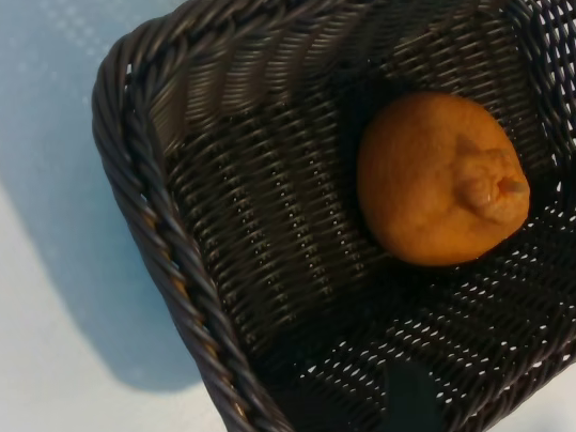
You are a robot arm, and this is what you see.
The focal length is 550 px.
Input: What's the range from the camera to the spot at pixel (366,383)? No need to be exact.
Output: It's roughly 29 cm from the lens.
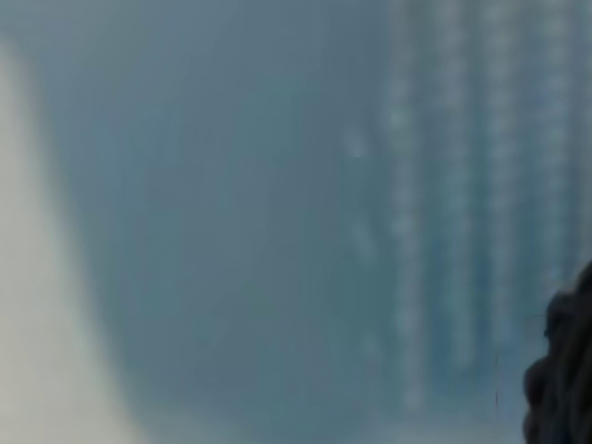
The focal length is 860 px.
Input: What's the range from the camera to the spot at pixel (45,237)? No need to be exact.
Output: It's roughly 15 cm from the lens.
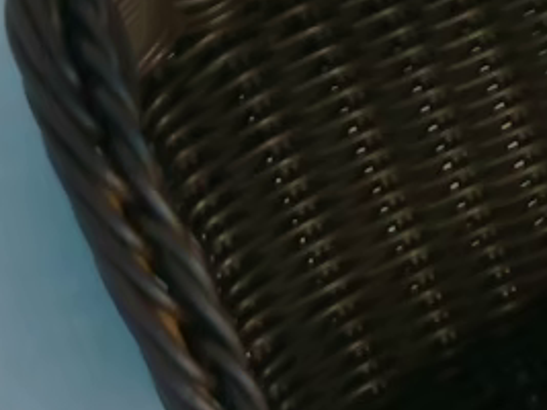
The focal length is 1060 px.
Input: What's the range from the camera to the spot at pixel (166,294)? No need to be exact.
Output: It's roughly 20 cm from the lens.
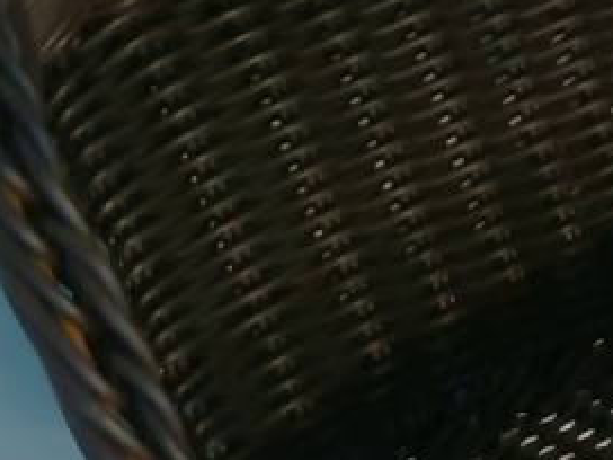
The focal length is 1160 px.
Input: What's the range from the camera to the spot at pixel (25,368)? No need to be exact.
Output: It's roughly 29 cm from the lens.
